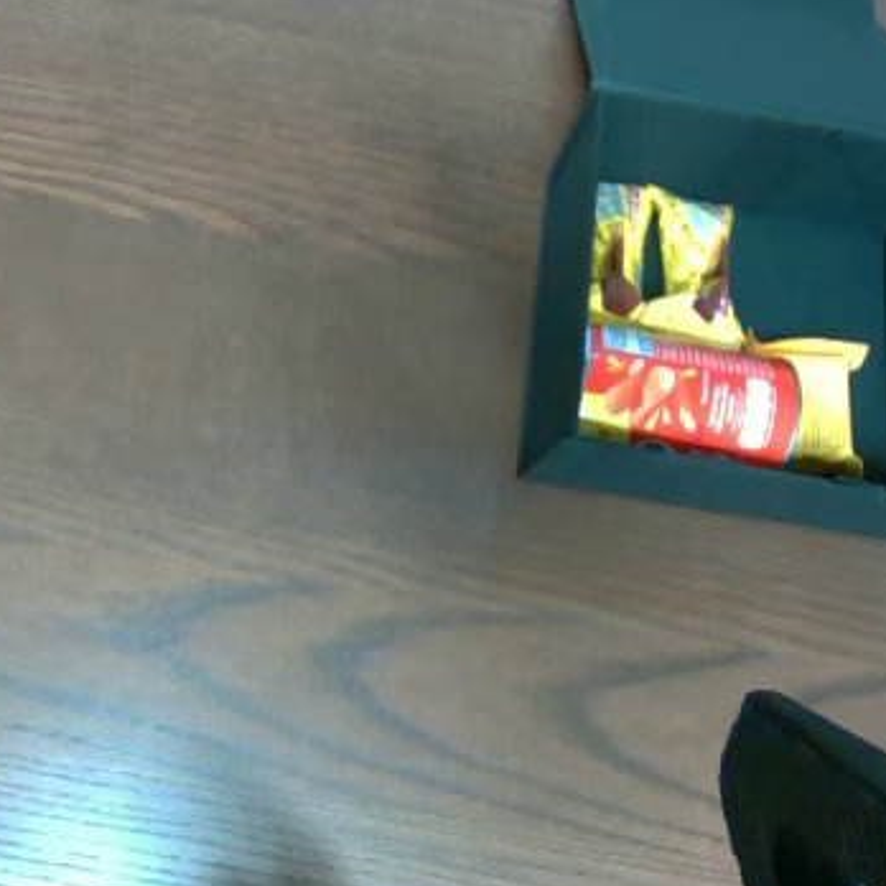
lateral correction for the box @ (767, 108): right
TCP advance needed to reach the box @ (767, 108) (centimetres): 35.6
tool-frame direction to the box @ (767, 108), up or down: up
